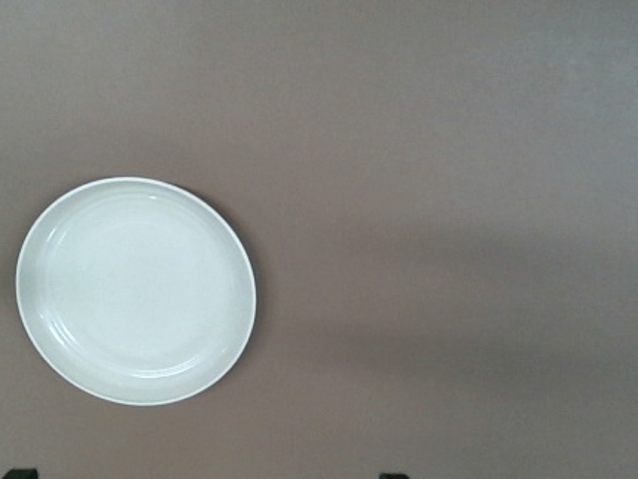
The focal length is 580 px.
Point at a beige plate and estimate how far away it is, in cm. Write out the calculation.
Position in the image: (134, 290)
Edge pixels: (17, 291), (256, 291)
Apparent size = 256 − 17 = 239 px
Real size ≈ 20.2 cm
Distance from the camera = focal length × real size ÷ apparent size = 580 × 20.2 ÷ 239 = 49.0 cm
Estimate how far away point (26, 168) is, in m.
0.47
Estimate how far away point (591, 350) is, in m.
0.50
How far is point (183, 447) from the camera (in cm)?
54.4
